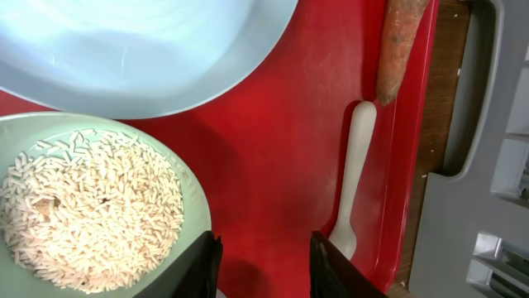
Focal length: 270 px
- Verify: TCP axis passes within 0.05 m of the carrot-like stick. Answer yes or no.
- no
